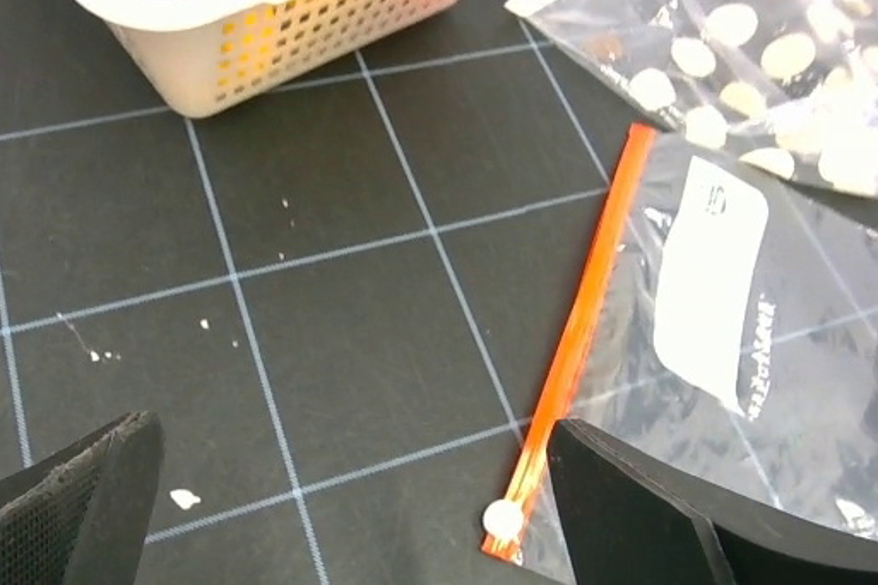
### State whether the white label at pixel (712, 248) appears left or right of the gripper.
right

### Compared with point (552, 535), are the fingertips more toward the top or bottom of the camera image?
top

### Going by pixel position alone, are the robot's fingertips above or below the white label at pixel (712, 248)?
below

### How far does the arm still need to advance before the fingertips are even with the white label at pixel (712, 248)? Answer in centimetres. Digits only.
19.4

